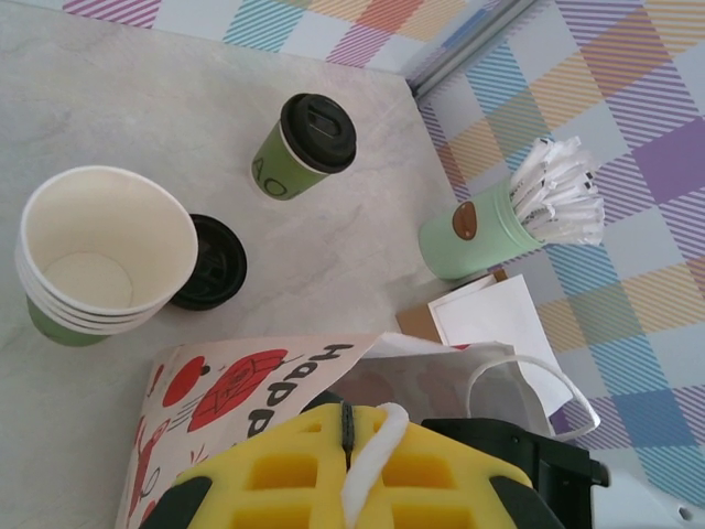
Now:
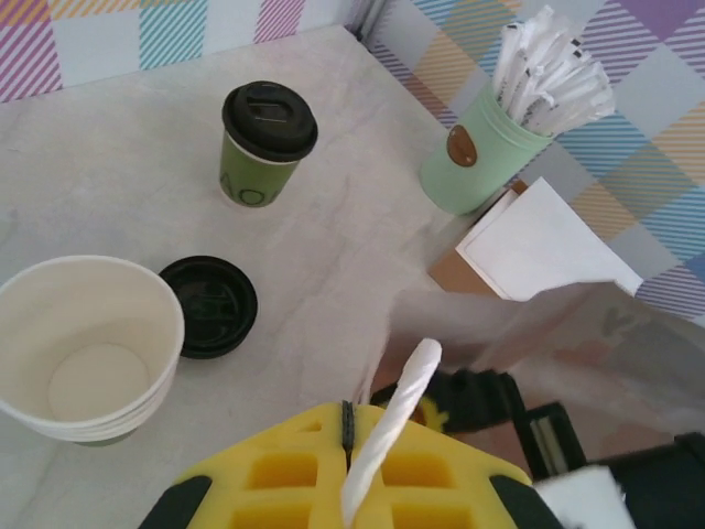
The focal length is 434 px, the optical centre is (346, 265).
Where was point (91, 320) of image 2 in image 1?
[110, 230]
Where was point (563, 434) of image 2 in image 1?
moved
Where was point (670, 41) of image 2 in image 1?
[663, 207]
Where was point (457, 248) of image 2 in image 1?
[429, 304]
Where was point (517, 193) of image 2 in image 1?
[496, 279]
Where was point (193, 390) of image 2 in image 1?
[158, 330]
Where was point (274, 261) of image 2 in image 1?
[270, 250]
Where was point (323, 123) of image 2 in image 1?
[358, 153]
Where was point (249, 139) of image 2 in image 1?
[297, 139]
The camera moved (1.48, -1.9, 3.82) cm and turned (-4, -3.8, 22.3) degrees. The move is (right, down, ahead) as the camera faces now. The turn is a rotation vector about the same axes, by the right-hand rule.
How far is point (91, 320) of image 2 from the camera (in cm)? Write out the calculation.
In image 1: (110, 230)
Lens distortion: small
With the camera's turn undone = (110, 230) rotated by (4, 3.8, -22.3) degrees = (144, 286)
Disparity in x = 144 - 91 = 53 px
Pixels from centre = 144 - 346 = -202 px
Depth = (focal length * move right - pixels from centre * move ahead) / disparity = (434 * 1.48 - (-202) * 3.82) / 53 = (642.32 - (-771.64)) / 53 = 1413.96 / 53 = 26.7 cm
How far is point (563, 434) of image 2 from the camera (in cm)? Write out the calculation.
In image 1: it moved, so can't triangulate
Depth: about 15.4 cm
